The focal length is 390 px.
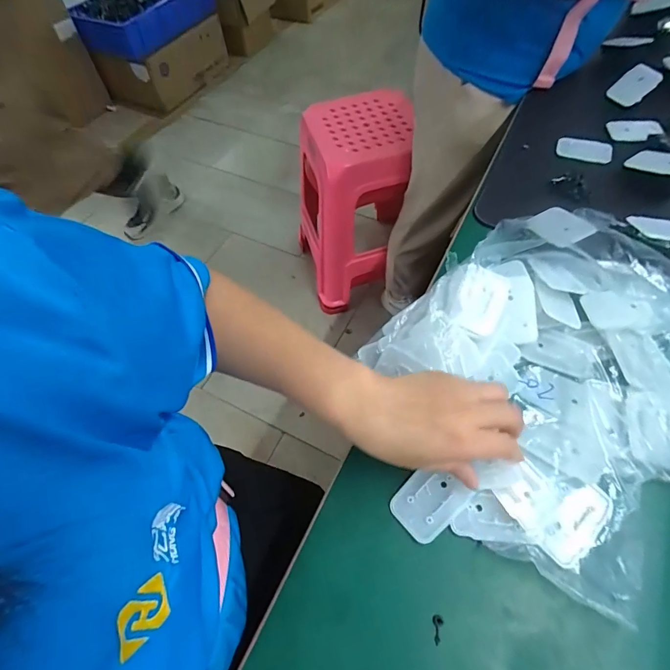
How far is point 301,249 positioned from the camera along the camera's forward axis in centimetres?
149.2

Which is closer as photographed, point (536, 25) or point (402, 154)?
point (536, 25)

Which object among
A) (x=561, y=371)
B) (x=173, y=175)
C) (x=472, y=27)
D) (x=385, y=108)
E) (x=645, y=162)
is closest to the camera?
(x=561, y=371)

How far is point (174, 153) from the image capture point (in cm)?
170.3

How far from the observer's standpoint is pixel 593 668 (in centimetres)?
25.9

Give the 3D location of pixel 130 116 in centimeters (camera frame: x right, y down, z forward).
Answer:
(-106.5, -113.9, 202.8)

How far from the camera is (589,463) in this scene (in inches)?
12.63

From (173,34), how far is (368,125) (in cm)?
152.3

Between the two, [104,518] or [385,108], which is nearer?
[104,518]

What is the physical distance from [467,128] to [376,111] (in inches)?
14.23

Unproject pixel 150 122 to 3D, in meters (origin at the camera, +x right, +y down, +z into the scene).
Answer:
(-0.962, -1.105, 2.026)

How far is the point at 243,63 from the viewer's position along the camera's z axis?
2141 millimetres

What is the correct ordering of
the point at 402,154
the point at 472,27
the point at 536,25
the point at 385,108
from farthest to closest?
the point at 385,108
the point at 402,154
the point at 472,27
the point at 536,25

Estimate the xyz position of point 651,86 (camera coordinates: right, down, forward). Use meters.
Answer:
(0.458, -0.360, 0.563)

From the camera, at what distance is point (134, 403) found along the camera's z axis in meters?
0.19

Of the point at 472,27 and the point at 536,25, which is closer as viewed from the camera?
the point at 536,25

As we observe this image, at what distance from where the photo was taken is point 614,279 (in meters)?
0.39

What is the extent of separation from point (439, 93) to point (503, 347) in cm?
67.3

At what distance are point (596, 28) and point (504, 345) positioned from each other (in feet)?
1.84

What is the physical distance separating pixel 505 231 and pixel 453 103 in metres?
0.56

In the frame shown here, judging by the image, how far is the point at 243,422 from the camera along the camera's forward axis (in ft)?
3.58

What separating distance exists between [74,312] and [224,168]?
5.879ft

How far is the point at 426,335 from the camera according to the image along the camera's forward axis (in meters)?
0.36
